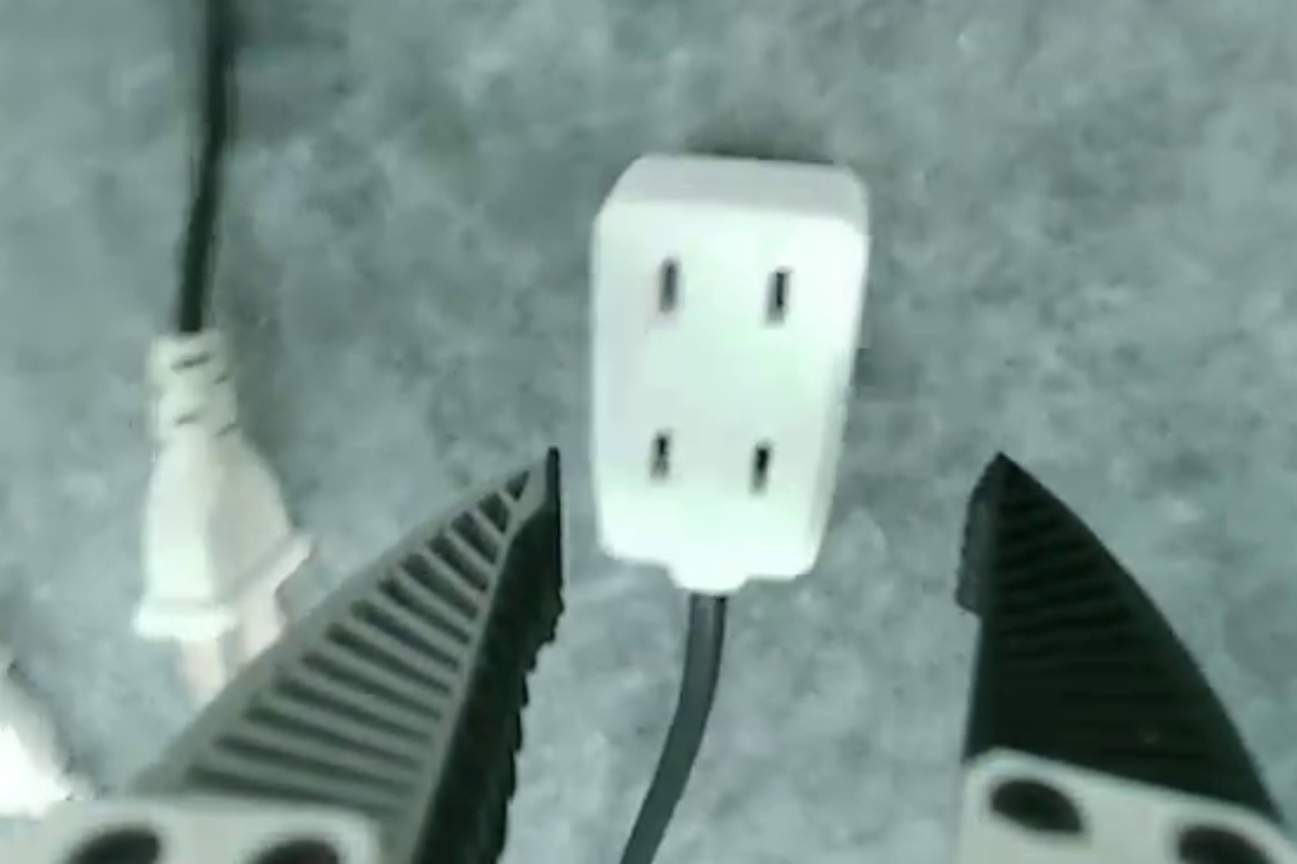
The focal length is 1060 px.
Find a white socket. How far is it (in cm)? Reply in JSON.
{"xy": [730, 356], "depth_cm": 12.4}
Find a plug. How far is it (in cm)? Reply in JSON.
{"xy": [210, 500], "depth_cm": 15.0}
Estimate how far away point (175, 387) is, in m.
0.148
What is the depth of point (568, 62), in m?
0.136
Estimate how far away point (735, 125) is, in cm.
13.6
